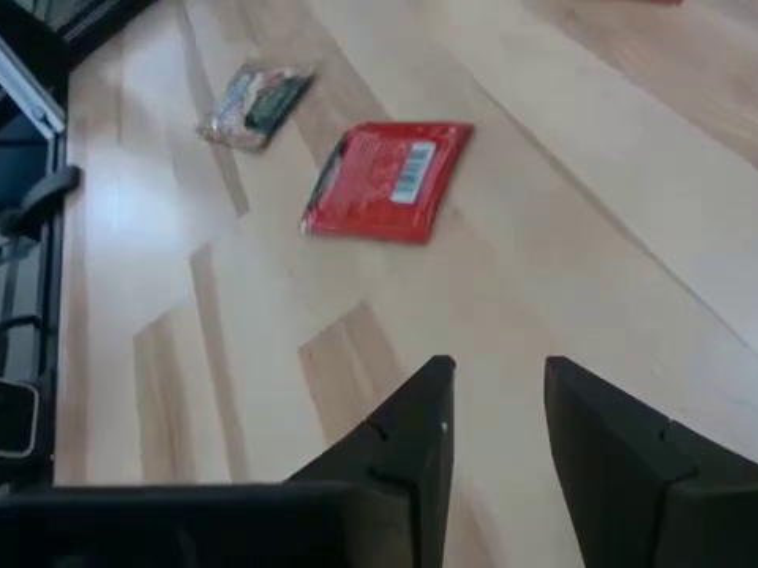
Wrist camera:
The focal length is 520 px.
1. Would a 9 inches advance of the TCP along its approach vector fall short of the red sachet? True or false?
false
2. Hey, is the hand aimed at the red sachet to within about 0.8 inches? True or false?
false
